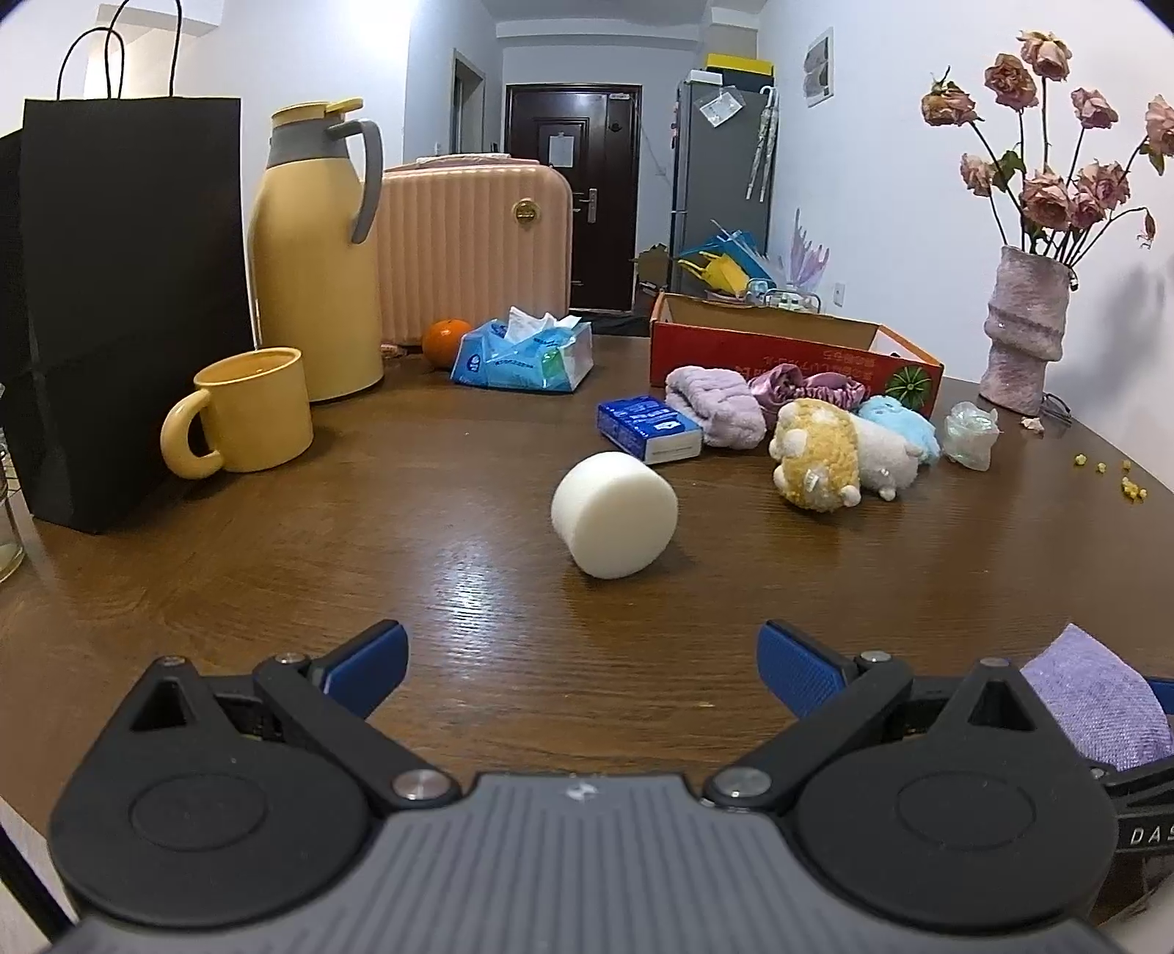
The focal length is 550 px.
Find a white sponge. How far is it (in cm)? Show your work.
Location: (615, 514)
Endpoints: (581, 462), (649, 564)
Apparent span = √((649 − 581)² + (564 − 462)²) = 123 px
Actual span ≈ 6.5 cm
Distance from the camera = focal length × actual span ÷ apparent span = 550 × 6.5 ÷ 123 = 29.1 cm
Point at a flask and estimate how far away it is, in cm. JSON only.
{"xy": [316, 257], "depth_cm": 44.2}
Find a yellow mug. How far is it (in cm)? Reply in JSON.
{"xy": [250, 412], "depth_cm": 35.5}
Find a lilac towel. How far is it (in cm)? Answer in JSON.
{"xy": [716, 404], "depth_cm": 41.2}
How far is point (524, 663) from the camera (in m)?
0.232
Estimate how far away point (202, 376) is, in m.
0.364
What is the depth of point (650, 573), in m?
0.292
